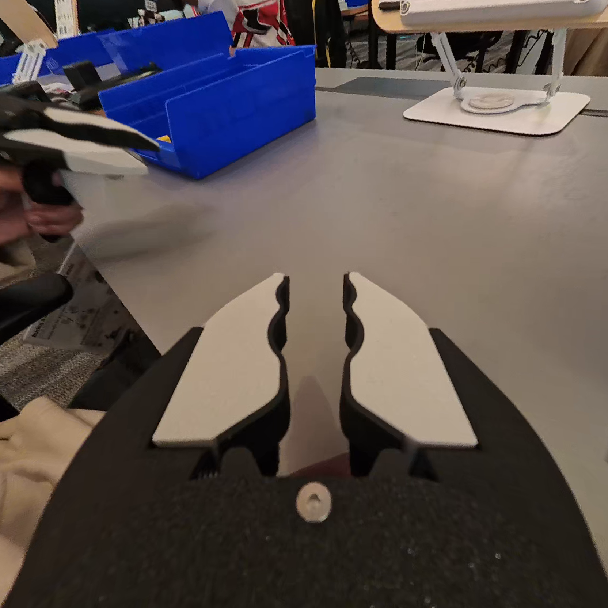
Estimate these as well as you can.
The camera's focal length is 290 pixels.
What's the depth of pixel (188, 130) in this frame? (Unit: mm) 382mm
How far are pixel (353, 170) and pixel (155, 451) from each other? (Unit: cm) 38.9cm
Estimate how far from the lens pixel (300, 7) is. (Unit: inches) 49.9in
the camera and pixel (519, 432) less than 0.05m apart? no
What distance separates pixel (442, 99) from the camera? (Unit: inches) 19.3in
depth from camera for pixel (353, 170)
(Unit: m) 0.378m
